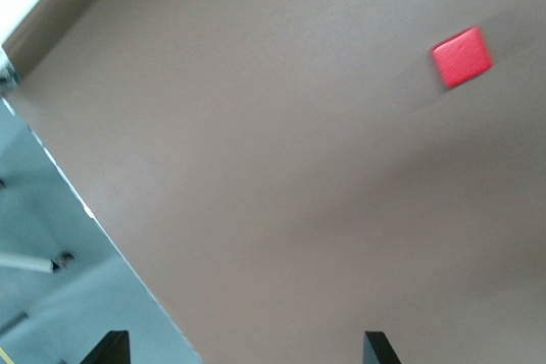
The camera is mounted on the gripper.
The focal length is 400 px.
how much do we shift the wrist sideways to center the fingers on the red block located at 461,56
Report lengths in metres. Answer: 0.220 m to the right
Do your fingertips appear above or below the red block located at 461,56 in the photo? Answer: below
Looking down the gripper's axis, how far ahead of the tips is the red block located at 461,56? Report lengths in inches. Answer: 11.5 in
